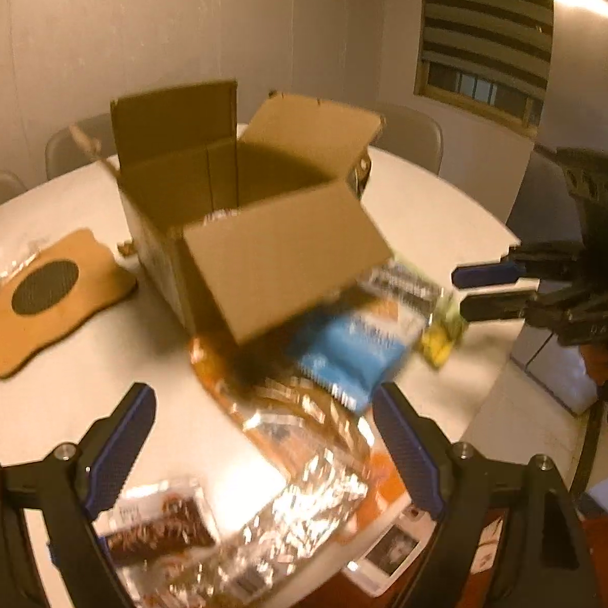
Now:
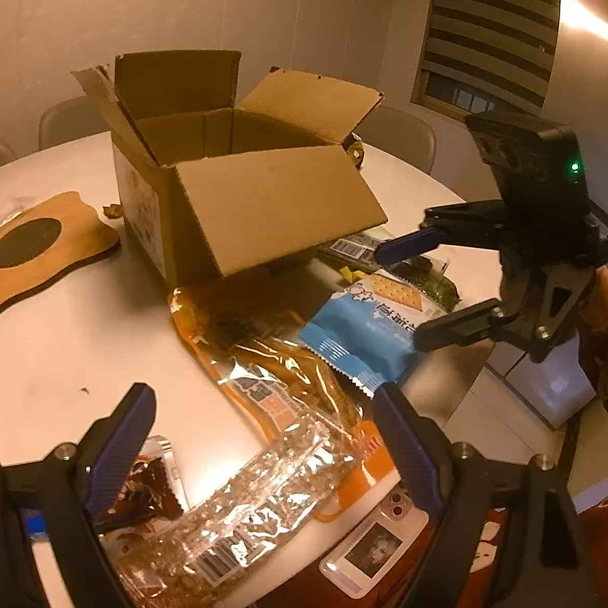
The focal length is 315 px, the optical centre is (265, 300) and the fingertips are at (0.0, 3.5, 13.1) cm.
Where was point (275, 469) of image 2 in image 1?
[296, 501]
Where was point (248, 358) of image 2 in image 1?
[268, 401]
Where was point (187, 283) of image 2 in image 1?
[205, 330]
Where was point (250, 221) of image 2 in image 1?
[258, 281]
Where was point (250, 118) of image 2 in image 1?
[253, 150]
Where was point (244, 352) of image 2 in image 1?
[263, 396]
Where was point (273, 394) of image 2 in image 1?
[291, 434]
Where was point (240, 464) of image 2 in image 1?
[265, 500]
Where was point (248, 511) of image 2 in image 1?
[273, 539]
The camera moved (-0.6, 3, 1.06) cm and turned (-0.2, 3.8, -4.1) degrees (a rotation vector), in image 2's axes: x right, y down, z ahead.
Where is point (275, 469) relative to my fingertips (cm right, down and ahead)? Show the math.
Same point in image 1: (296, 501)
Lens distortion: too large to triangulate
Depth by eye ≈ 14.1 cm
Right of the camera ≈ 0.4 cm
Down from the camera ≈ 8.4 cm
From the fingertips = (right, down, depth) − fingertips = (0.4, 8.4, 14.1) − (0.0, 3.5, 13.1) = (0.4, 4.9, 1.0) cm
Between the fingers? no
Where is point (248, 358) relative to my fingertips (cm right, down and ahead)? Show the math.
Same point in image 1: (268, 401)
Lens distortion: small
With the camera's turn undone = (268, 401) rotated by (0.2, -3.8, 4.1) degrees = (240, 399)
Shift in y = 399 − 358 = 41 px
Pixels from centre = 399 − 300 = 99 px
Depth = (focal length × move down − pixels from centre × move ahead) / shift = (315 × 3 − 99 × 1.06) / 41 = (945 − 104.94) / 41 = 840.06 / 41 = 20.5 cm
Right of the camera = (x − centre x) × depth / focal length = (248 − 265) × 20.5 / 315 = -1.1 cm
Down from the camera = (y − centre y) × depth / focal length = (358 − 300) × 20.5 / 315 = 3.8 cm
From the fingertips = (right, down, depth) − fingertips = (-1.1, 3.8, 20.5) − (0.0, 3.5, 13.1) = (-1.1, 0.3, 7.4) cm
Between the fingers? no
